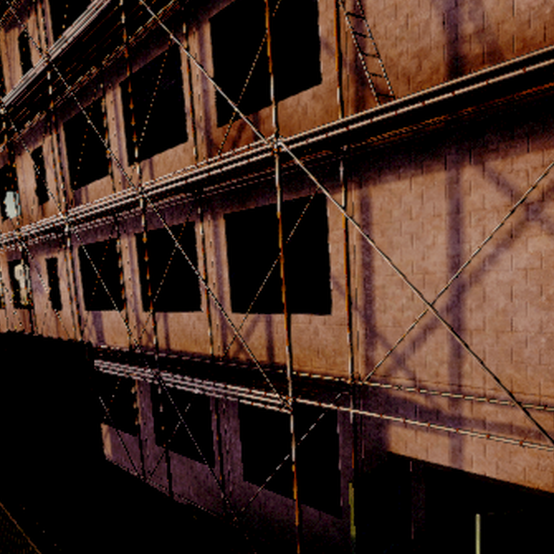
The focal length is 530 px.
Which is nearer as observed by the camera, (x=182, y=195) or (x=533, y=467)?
(x=533, y=467)

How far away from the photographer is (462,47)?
322 inches

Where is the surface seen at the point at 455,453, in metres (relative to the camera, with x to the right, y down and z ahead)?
(2.73, 2.79, 8.38)

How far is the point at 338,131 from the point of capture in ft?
24.6

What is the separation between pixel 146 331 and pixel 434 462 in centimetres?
891

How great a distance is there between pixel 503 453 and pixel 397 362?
205cm

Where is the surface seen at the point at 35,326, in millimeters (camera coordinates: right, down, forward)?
(-10041, 2059, 20719)

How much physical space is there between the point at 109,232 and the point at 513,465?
12361mm

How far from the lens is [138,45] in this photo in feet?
45.8

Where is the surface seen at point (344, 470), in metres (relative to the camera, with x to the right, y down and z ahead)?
(1.26, 3.71, 9.92)

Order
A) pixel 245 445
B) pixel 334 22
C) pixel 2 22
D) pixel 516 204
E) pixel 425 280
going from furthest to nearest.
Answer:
pixel 2 22, pixel 245 445, pixel 334 22, pixel 425 280, pixel 516 204

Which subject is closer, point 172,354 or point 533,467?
point 533,467

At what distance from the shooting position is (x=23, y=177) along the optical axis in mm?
20663

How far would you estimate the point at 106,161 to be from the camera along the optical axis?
19.1 meters

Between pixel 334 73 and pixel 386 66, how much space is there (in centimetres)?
100

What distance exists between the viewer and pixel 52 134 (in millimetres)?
17807

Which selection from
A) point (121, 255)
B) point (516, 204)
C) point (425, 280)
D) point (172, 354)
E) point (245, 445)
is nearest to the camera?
point (516, 204)

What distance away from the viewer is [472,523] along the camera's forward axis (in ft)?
38.9

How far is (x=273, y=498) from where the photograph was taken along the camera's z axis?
37.3 ft

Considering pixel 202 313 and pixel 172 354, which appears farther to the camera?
pixel 172 354

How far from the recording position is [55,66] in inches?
531

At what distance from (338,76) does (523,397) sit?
18.6 ft

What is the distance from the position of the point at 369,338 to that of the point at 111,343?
991 centimetres
